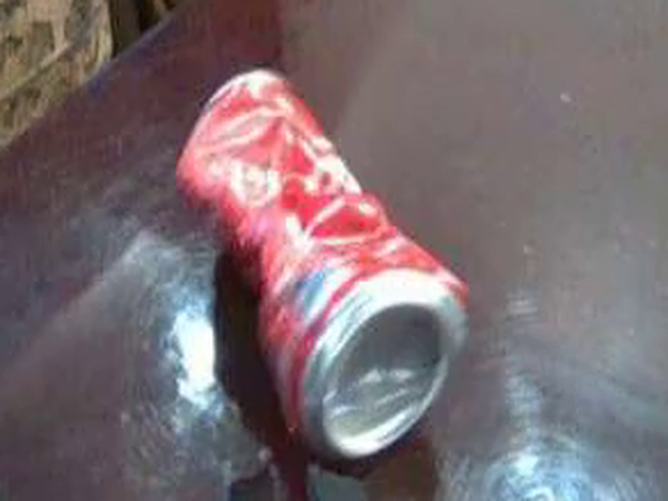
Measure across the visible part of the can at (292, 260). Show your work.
Physical size ≈ 12.6 cm
Opposite edges: (189, 142), (425, 412)
Size in the image = √((425 - 189)² + (412 - 142)²) = 359 px
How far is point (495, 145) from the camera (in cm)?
36.5
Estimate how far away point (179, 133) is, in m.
0.403
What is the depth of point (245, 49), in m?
0.458
